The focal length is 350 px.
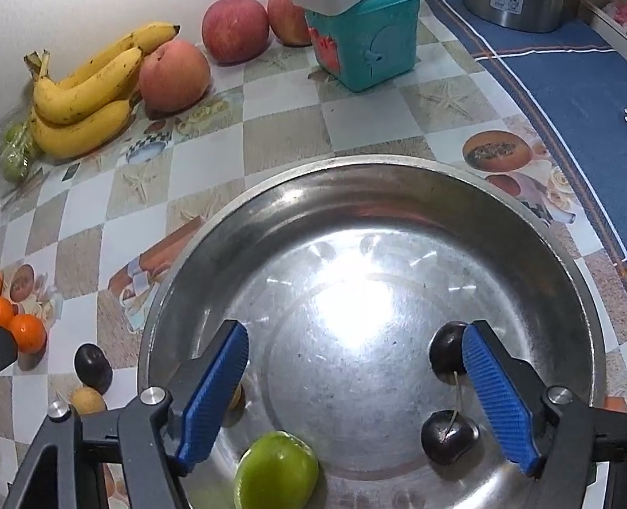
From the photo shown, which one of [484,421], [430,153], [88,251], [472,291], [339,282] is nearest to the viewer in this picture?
[484,421]

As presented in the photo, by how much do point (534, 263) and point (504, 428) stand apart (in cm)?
11.6

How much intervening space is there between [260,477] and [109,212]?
241 millimetres

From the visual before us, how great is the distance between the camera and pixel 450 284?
0.183 m

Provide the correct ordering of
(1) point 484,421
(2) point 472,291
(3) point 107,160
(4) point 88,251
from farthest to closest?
(3) point 107,160
(4) point 88,251
(2) point 472,291
(1) point 484,421

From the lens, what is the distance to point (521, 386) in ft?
0.230

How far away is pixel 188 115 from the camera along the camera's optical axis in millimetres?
300

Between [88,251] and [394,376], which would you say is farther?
[88,251]

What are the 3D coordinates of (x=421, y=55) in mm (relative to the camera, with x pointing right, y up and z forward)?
(97, 186, 277)

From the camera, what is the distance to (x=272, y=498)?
127 mm

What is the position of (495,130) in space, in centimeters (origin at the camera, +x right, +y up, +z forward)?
(13.3, 9.1, 22.1)

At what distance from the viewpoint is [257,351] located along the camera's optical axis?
0.627 ft

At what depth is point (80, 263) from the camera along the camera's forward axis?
9.83 inches

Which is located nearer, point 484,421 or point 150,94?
point 484,421

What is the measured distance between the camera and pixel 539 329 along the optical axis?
15.3 centimetres

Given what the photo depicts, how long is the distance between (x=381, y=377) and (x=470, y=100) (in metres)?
0.216

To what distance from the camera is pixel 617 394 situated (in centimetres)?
12.9

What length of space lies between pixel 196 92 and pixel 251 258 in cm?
19.0

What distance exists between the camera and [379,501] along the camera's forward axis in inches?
5.62

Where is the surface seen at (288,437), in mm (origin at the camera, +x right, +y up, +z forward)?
(-13, -85, 147)

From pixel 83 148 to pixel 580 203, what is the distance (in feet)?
1.484

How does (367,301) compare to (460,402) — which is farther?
(367,301)

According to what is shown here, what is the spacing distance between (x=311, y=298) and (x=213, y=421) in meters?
0.121
